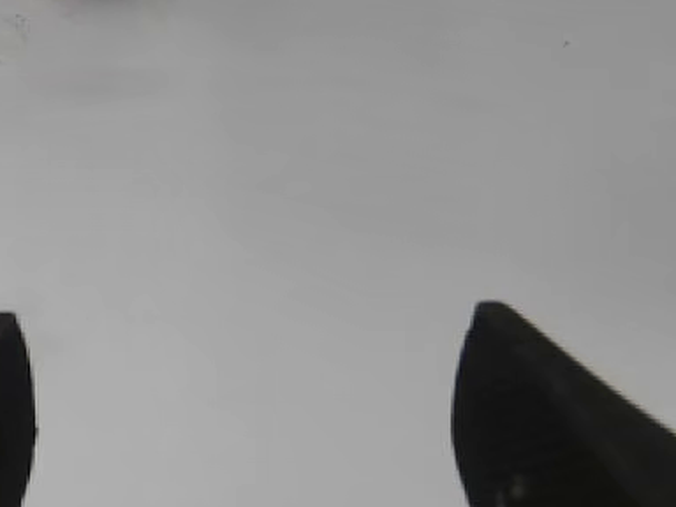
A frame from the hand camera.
**Question:** Depth of the spot at [138, 94] from the viewer? Answer in a sentence.
**Answer:** The spot at [138, 94] is at a depth of 0.429 metres.

**Question:** Depth of the spot at [308, 293] from the viewer? Answer in a sentence.
**Answer:** The spot at [308, 293] is at a depth of 0.380 metres.

**Question:** Depth of the spot at [25, 298] from the viewer? Answer in a sentence.
**Answer:** The spot at [25, 298] is at a depth of 0.351 metres.

**Question:** Depth of the spot at [669, 453] from the viewer? Answer in a sentence.
**Answer:** The spot at [669, 453] is at a depth of 0.087 metres.

**Question:** Depth of the spot at [256, 169] from the viewer? Answer in a sentence.
**Answer:** The spot at [256, 169] is at a depth of 0.415 metres.

**Question:** Depth of the spot at [564, 365] from the viewer? Answer in a sentence.
**Answer:** The spot at [564, 365] is at a depth of 0.104 metres.

**Question:** Tell me the distance from the viewpoint to the spot at [437, 372]. Answer in a sentence.
**Answer:** From where the picture was taken, the spot at [437, 372] is about 0.370 metres away.

**Question:** How long would a straight line from the spot at [308, 293] to the spot at [437, 372] be? Answer in a sentence.
**Answer:** In the real scene, the spot at [308, 293] and the spot at [437, 372] are separated by 0.063 metres, point to point.

